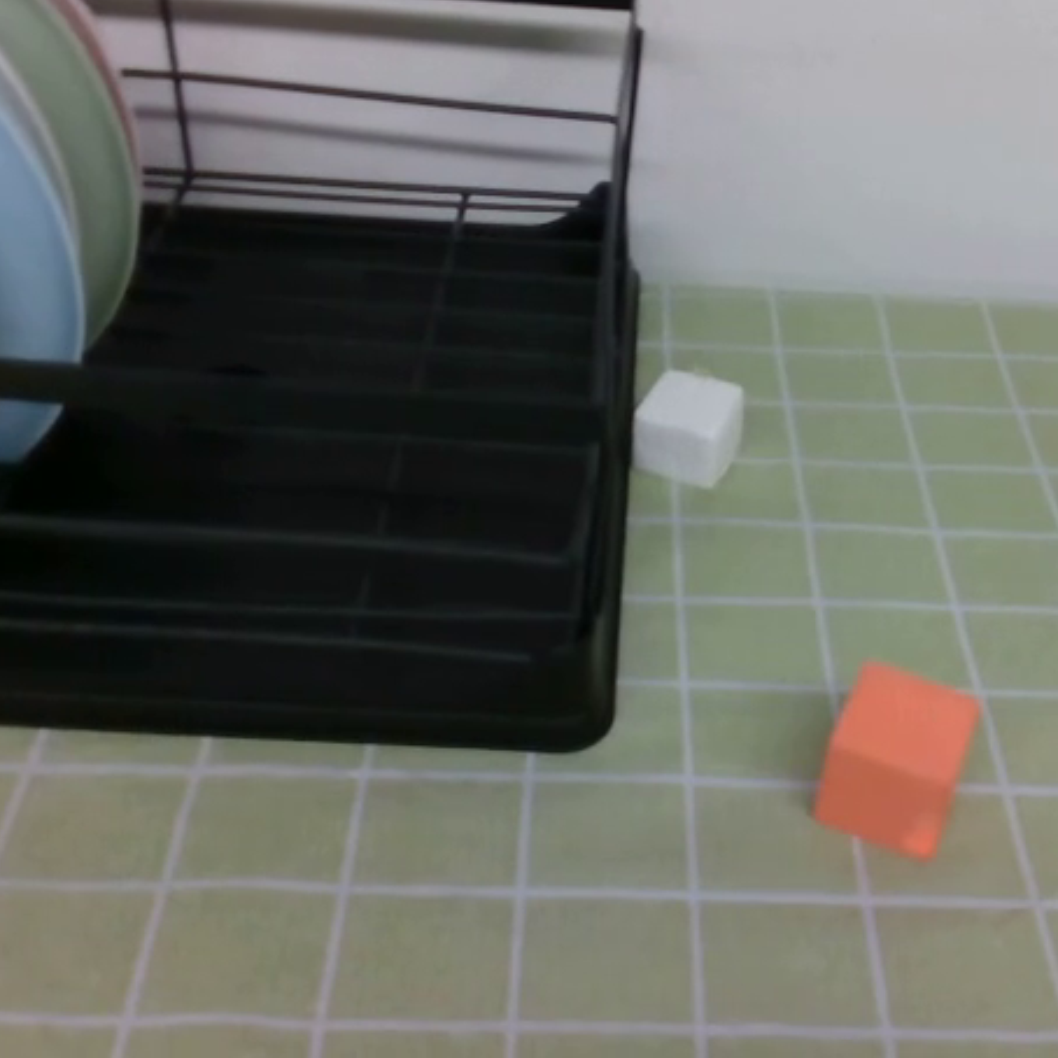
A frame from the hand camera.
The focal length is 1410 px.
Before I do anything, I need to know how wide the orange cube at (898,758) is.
39mm.
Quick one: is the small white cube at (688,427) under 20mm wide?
Nope.
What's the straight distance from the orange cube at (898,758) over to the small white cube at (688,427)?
192mm.
